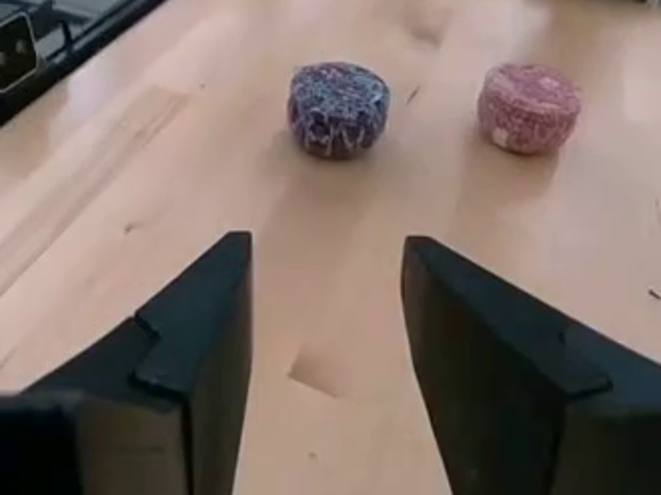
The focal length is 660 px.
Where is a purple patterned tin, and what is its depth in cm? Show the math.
Location: (339, 109)
Edges: (289, 111), (387, 111)
Span in the image = 387 − 289 = 98 px
Actual span ≈ 5.9 cm
Distance = focal length × actual span ÷ span in the image = 660 × 5.9 ÷ 98 = 39.7 cm
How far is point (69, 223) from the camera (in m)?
0.349
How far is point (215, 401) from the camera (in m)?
0.073
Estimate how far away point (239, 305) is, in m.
0.084
